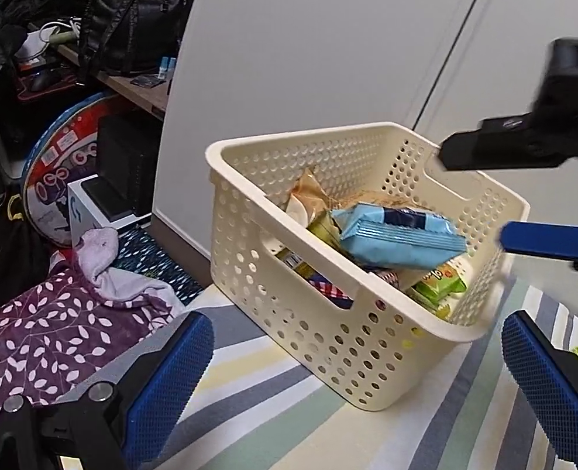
Report the point-to-point distance between the light blue packet at [397, 238] and the striped cover at [300, 463]. -> about 0.134 m
Report the point-to-point distance between the cream basket at [359, 358] and the point at [542, 281]. -> about 0.352 m
Report the point-to-point distance between the point at [361, 3] and the point at [141, 242]. -> about 0.677 m
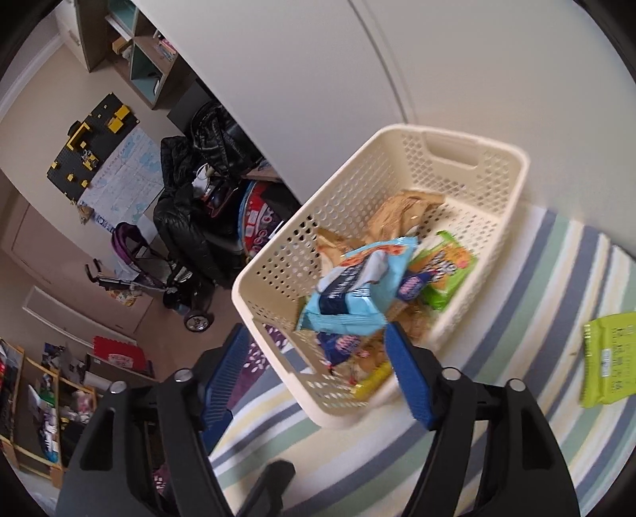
Report the point-to-point distance between the point at [338, 455] and the point at [352, 360]. -> about 0.096 m
Report the point-to-point distance between the point at [467, 199] and the point at [133, 341]. -> about 3.186 m
Report the point-to-point distance between the point at [393, 273] and the point at [290, 384]. -> about 0.117 m
